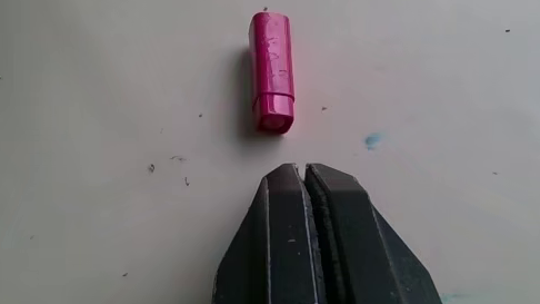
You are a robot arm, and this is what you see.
the cap at column 270, row 69 breadth:
0.4 in
the cap at column 270, row 69 overall length:
1.3 in
